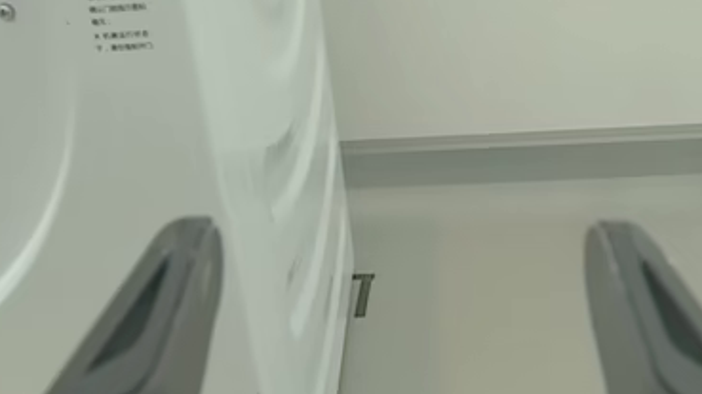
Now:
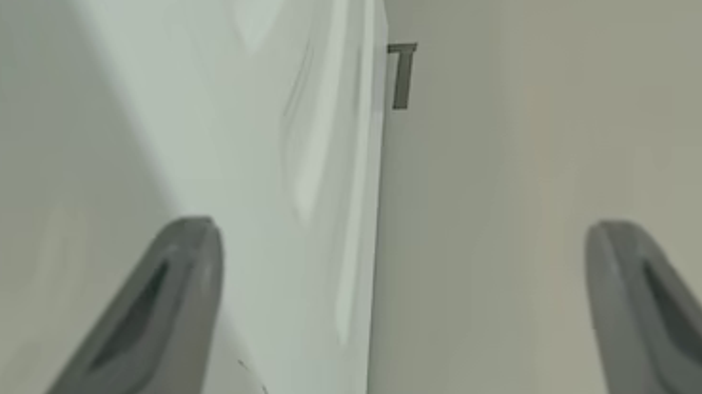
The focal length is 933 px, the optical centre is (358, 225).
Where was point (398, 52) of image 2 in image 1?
[361, 279]
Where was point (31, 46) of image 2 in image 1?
[191, 199]
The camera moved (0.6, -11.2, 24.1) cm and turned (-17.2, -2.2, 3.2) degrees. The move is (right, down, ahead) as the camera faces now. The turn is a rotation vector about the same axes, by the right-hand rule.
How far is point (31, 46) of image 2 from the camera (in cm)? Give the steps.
Same point in image 1: (191, 199)
Lens distortion: small
With the camera's turn undone = (191, 199) rotated by (17.2, 2.2, -3.2) degrees = (211, -82)
Disparity in x = 211 − 31 = 180 px
Pixels from centre = 211 − 358 = -147 px
Depth = (focal length × move right − pixels from centre × move ahead) ÷ disparity = (933 × 0.6 − (-147) × 24.1) ÷ 180 = (559.8 − (-3542.7)) ÷ 180 = 4102.5 ÷ 180 = 22.8 cm
